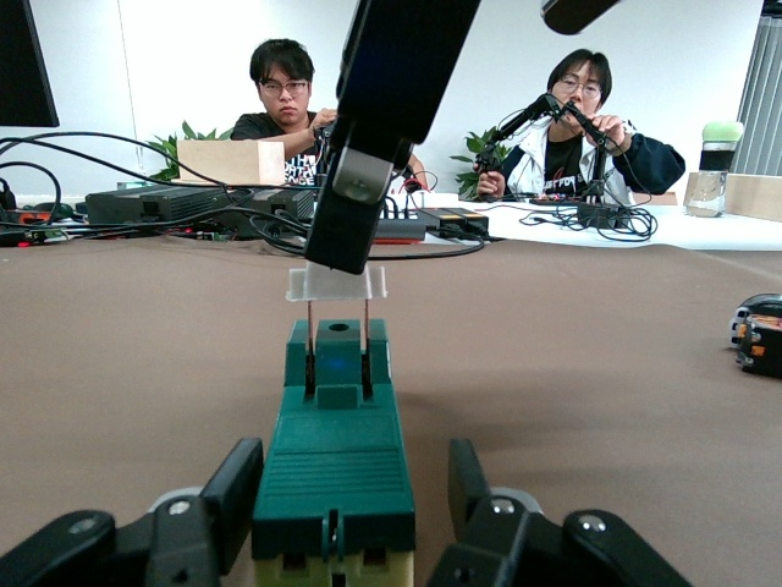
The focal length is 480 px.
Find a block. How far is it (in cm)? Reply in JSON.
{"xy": [332, 459], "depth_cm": 14.3}
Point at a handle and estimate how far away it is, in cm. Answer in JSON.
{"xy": [336, 284], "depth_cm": 17.5}
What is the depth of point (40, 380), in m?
0.252
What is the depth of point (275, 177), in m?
1.114
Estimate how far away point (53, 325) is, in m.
0.328
